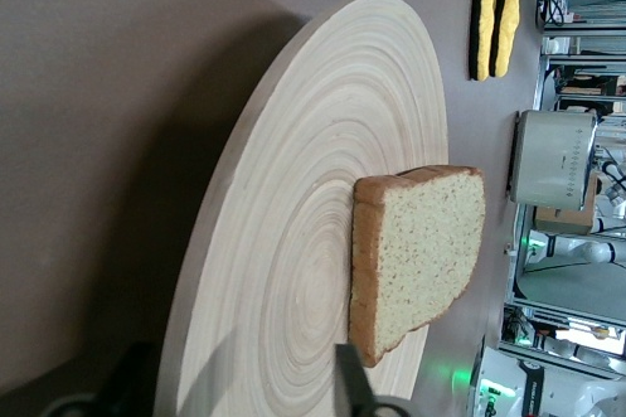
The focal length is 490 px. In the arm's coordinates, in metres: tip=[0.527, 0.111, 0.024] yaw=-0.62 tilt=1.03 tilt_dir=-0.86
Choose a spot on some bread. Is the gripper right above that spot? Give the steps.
Bread: at (418, 219)
Spot straight below the gripper: (223, 357)
Offset right in the image ≈ 0.177 m
Offset up in the image ≈ -0.007 m, ignoring height (the point only appears above the landing spot because of the viewpoint)
Image right, in the arm's axes = (cos(yaw), sin(yaw)) = (cos(-0.62), sin(-0.62)) = (0.814, -0.581)
Image up, in the arm's axes = (-sin(yaw), cos(yaw)) = (0.581, 0.814)
Move = offset right × image right + offset up × image up = 0.177 × (0.814, -0.581) + (-0.007) × (0.581, 0.814) = (0.140, -0.109) m
Goal = tip + move = (0.527, 0.111) + (0.140, -0.109) = (0.667, 0.002) m
Distance to move = √(0.140² + (-0.109)²) = 0.177 m
Lined up (within 0.02 m)? 0.177 ≥ 0.02, so no
